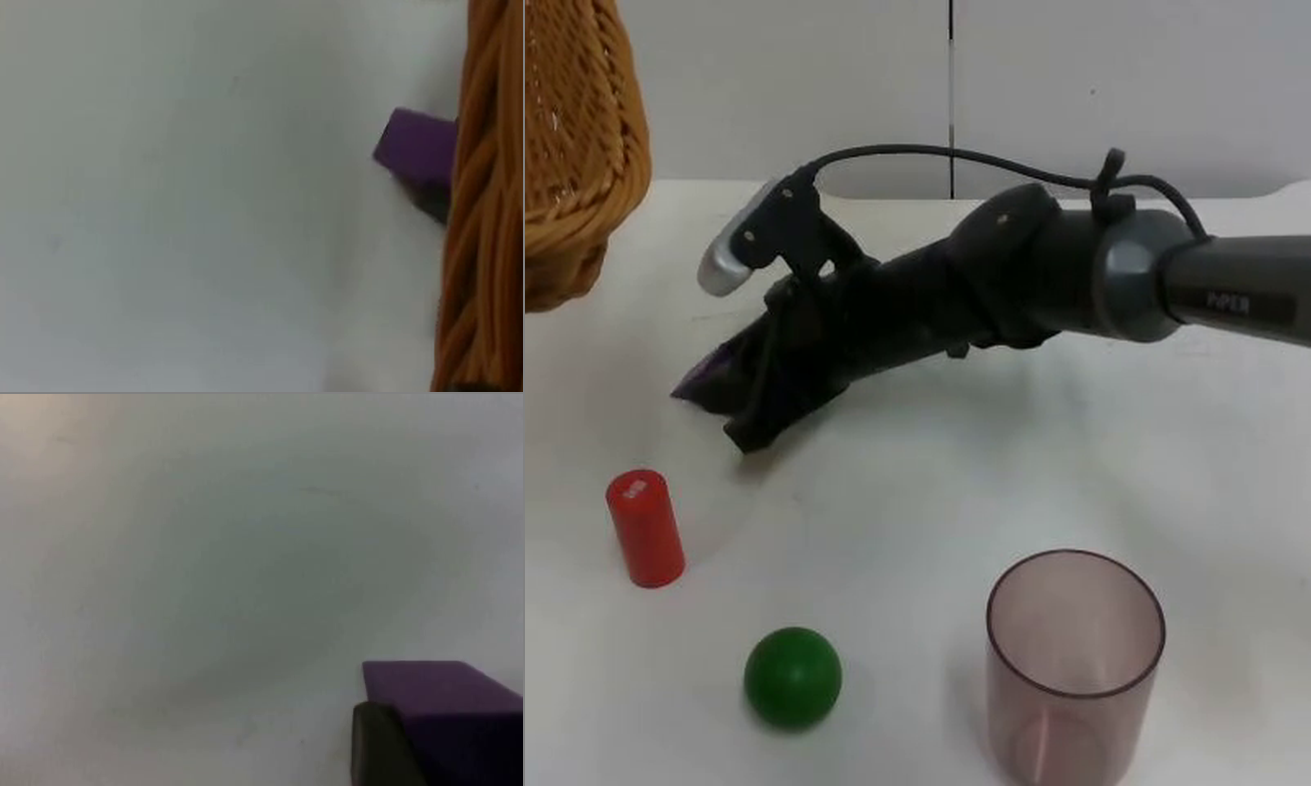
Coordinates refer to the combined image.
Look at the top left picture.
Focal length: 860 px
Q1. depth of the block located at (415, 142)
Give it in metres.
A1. Depth: 0.420 metres.

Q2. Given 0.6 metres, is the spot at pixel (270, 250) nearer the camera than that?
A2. Yes

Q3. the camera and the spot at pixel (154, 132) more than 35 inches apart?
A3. No

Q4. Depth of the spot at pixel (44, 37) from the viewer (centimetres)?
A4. 33.9 centimetres or so.

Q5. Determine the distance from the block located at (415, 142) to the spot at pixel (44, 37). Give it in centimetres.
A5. Somewhere around 18.2 centimetres.

